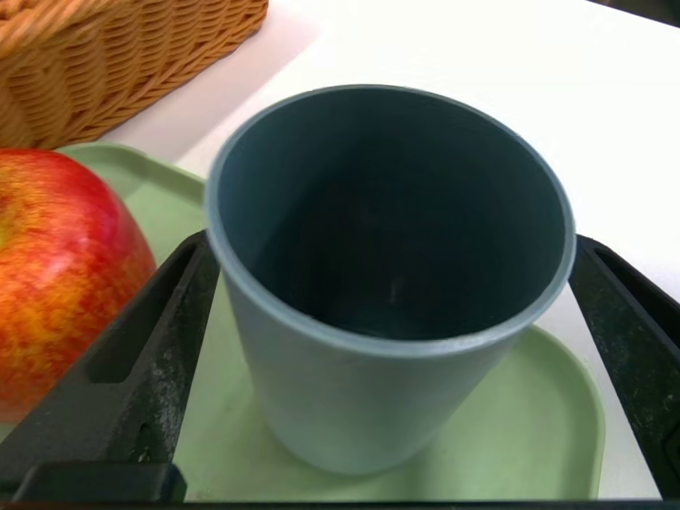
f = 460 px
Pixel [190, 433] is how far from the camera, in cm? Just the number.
15.8
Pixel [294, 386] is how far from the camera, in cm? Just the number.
9.1
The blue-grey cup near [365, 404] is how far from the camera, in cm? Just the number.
8.7
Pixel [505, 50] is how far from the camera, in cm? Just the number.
34.5
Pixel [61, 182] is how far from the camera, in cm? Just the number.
13.1
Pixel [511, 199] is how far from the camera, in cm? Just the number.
10.2
